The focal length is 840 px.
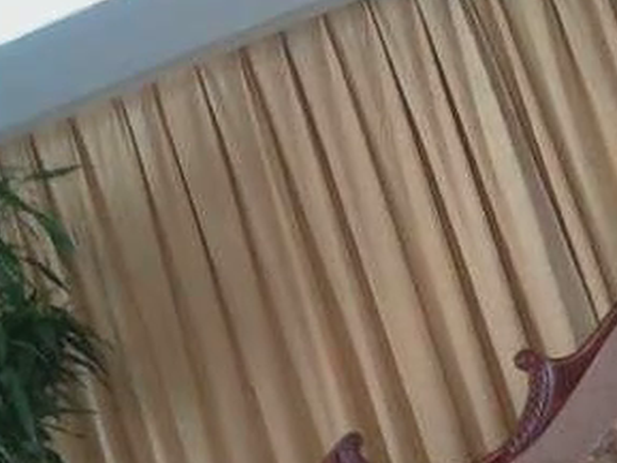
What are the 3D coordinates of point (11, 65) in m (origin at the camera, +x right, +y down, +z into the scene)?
(-0.885, -0.494, 2.693)

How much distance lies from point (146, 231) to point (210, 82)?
0.607 metres

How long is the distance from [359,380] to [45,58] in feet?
4.779

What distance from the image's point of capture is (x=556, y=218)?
281.1 cm

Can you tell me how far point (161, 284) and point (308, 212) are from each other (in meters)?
0.626

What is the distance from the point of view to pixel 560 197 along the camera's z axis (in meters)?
2.820

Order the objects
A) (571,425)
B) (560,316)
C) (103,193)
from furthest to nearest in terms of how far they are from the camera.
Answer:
(103,193) → (560,316) → (571,425)

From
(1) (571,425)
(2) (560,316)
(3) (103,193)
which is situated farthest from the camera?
(3) (103,193)

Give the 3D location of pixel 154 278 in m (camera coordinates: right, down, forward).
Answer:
(-0.568, 0.182, 3.215)

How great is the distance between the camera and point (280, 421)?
3.018 m

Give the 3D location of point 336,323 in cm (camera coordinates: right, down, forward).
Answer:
(10.3, 33.1, 299.6)

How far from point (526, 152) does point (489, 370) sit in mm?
763

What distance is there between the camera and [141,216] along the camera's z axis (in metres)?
3.259

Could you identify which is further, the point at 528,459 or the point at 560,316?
the point at 560,316

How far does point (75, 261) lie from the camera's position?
3.301 metres

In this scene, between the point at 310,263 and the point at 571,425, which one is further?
the point at 310,263

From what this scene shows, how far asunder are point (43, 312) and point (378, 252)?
1122mm

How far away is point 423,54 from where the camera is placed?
118.49 inches

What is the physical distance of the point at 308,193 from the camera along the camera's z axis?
10.110 feet

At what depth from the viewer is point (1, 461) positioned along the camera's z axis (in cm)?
251.5

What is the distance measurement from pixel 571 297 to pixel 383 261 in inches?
26.27

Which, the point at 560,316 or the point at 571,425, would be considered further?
the point at 560,316

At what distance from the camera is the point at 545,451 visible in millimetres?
2176
